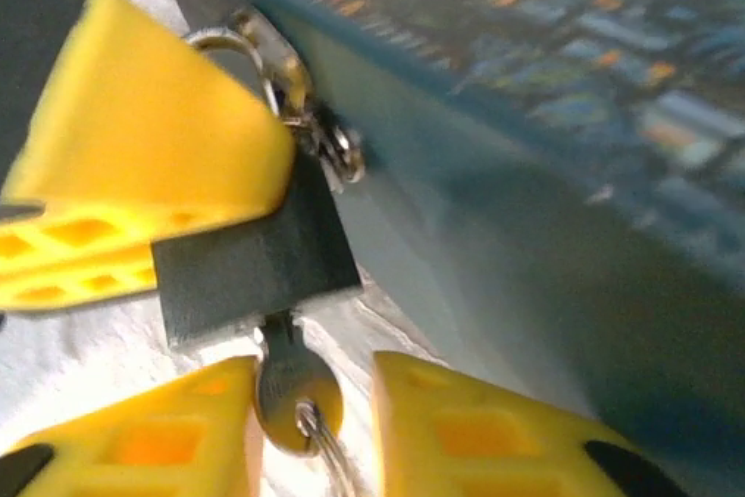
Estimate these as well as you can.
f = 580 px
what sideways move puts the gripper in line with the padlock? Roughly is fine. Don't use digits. One centimetre left
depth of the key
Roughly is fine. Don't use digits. Eight centimetres
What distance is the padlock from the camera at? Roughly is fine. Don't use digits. Nine centimetres
